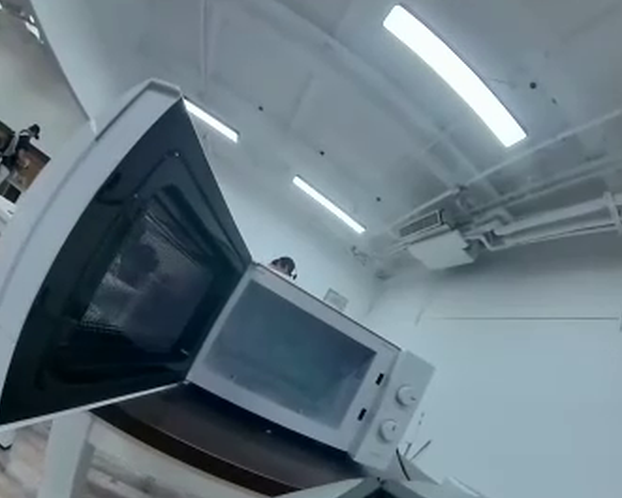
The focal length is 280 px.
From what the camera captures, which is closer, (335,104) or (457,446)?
(457,446)

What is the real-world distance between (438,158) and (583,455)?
3.11 m

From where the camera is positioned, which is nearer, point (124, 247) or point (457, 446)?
point (124, 247)

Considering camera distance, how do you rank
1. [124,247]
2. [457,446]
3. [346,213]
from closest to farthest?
[124,247], [457,446], [346,213]

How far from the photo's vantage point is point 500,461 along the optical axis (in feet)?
4.35

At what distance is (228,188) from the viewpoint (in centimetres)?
496.0

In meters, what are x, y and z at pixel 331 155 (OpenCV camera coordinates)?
(0.258, -1.328, 4.125)

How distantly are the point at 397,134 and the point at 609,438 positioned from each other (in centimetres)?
335.3

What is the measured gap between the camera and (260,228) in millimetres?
4968

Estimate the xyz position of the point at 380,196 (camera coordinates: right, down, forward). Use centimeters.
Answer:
(98.4, -79.7, 418.3)

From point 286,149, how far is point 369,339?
14.340 ft

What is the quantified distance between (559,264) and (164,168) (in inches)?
121.81

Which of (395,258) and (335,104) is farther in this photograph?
(395,258)

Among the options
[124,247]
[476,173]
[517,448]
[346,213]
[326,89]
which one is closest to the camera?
[124,247]

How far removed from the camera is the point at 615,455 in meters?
0.71

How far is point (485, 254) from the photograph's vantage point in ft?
10.63

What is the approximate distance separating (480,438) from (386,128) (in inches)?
131.37

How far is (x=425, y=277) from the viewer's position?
4197mm

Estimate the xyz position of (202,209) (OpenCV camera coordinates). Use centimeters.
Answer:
(-10.5, -4.0, 28.7)

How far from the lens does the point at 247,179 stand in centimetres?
509.4

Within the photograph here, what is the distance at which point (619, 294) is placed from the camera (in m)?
1.37

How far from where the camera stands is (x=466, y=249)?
3078 mm

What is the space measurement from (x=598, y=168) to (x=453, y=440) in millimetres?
2826
